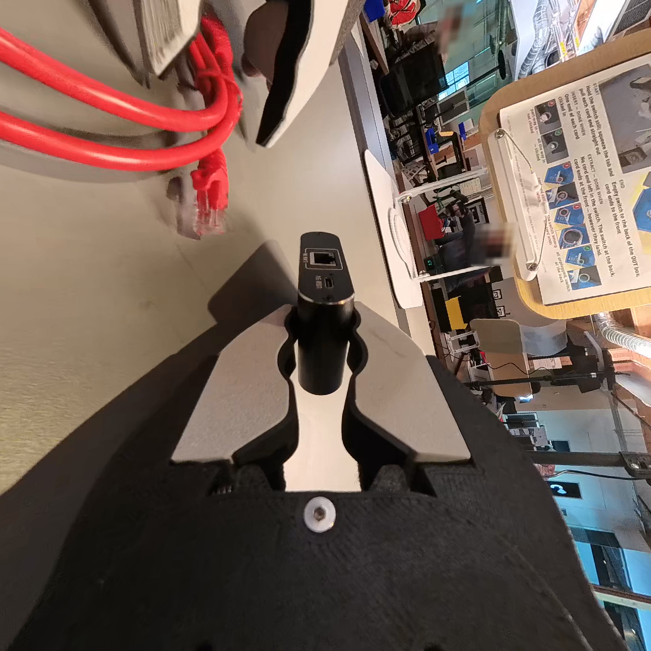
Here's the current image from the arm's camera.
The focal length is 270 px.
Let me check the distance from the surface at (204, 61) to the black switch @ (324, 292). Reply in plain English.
Measured point to point, the surface at (204, 61) and the black switch @ (324, 292) are 12.7cm apart.
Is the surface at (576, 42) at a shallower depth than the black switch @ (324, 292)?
No.
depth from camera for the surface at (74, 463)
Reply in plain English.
From the lens, the surface at (74, 463) is about 7.6cm away.
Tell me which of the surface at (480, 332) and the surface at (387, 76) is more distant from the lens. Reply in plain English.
Of the surface at (480, 332) and the surface at (387, 76), the camera is farther from the surface at (387, 76).
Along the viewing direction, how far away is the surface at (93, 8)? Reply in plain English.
From where the picture was taken, the surface at (93, 8) is about 10.5cm away.
